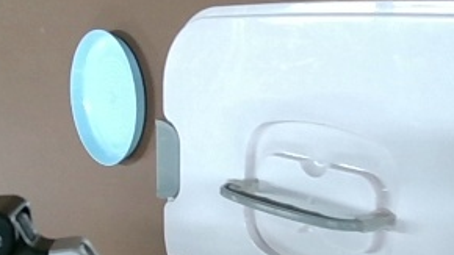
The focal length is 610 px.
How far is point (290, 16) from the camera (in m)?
0.372
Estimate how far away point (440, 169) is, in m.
0.309
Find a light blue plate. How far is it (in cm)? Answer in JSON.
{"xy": [105, 82], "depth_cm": 84.7}
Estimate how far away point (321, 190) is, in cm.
37.8
